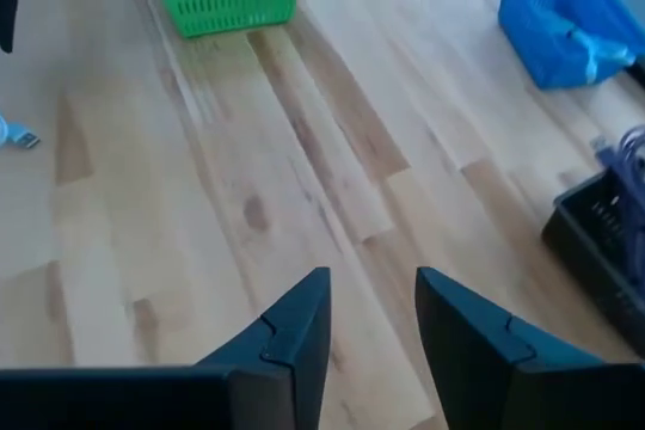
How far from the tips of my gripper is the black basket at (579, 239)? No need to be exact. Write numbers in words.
Two hundred sixty-seven millimetres
